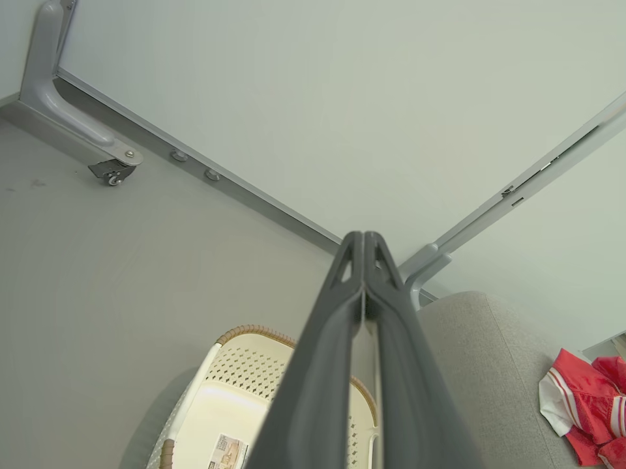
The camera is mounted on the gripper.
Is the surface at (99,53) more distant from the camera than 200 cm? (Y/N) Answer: N
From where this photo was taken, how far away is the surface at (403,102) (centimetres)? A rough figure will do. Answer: 65 cm
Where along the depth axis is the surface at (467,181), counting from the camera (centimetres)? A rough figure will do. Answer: 75 cm
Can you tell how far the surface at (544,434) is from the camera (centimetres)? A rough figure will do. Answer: 43 cm
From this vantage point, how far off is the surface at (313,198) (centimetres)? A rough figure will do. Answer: 82 cm
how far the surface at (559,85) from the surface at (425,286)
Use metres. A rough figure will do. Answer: 0.66 m
